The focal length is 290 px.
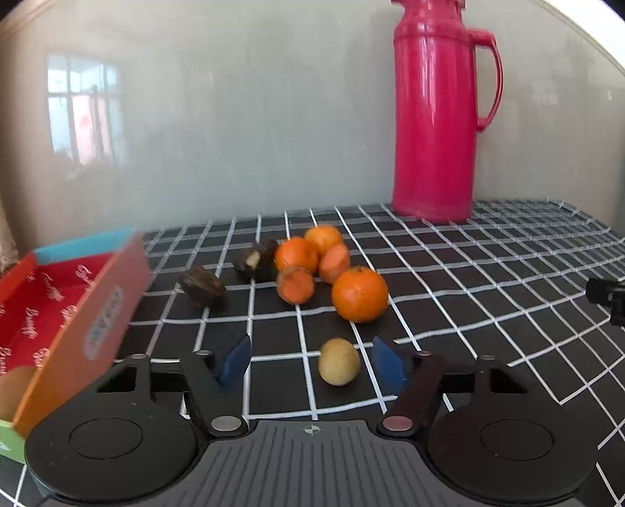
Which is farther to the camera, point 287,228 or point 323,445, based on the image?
point 287,228

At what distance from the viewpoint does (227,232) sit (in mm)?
390

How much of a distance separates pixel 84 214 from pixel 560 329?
2.294 feet

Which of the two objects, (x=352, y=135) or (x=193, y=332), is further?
(x=352, y=135)

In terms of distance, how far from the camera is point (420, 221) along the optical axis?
39.8 cm

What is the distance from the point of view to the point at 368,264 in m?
0.29

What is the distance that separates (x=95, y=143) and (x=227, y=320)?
0.42 meters

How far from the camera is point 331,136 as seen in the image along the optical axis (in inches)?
17.10

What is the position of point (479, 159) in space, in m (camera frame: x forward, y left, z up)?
(0.483, -0.330, 0.217)

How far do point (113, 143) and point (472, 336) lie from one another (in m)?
0.56

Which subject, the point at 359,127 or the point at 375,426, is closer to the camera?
the point at 375,426

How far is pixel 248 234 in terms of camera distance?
14.94 inches

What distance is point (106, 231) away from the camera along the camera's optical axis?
1.438 ft

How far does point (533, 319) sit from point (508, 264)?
102 millimetres

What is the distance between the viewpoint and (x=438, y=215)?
1.285 feet

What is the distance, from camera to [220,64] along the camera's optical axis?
1.160 ft

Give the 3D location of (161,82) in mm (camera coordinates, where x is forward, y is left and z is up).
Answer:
(348, 239, 295)
